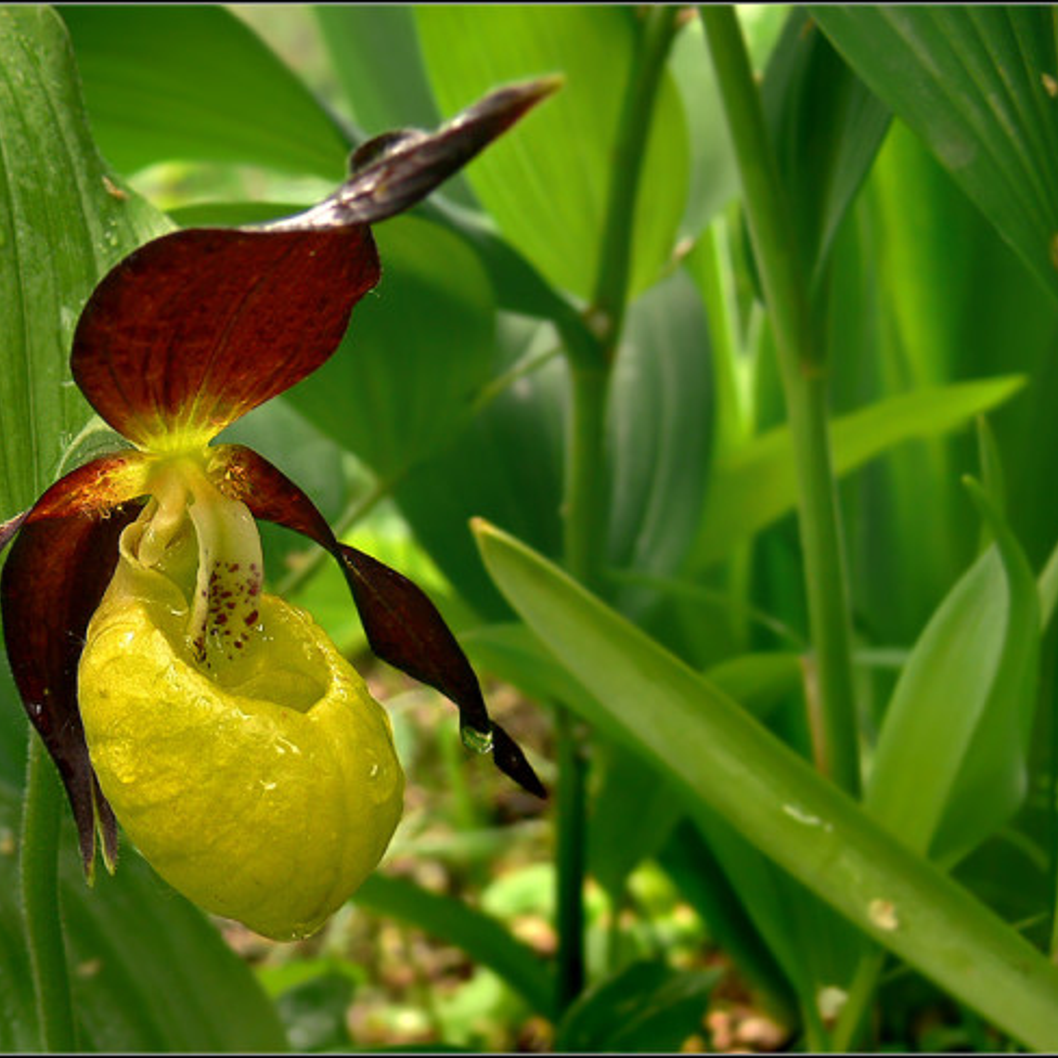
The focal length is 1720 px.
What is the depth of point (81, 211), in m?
0.17
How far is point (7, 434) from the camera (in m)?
0.16
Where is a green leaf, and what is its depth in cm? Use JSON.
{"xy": [796, 816], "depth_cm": 17.8}
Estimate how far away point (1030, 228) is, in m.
0.19
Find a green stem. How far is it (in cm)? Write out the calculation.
Location: (46, 898)
Endpoints: (33, 733), (57, 1052)
Size in the image = sqrt((57 - 33)^2 + (1052 - 733)^2) = 320 px
True size: about 3.0 cm
Distance from the camera = focal length * true size / size in the image = 1720 * 3.0 / 320 = 16.1 cm
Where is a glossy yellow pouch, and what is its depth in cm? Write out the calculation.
Location: (235, 742)
Endpoints: (122, 538), (339, 907)
Size in the image = sqrt((339 - 122)^2 + (907 - 538)^2) = 428 px
True size: about 3.5 cm
Distance from the camera = focal length * true size / size in the image = 1720 * 3.5 / 428 = 14.1 cm
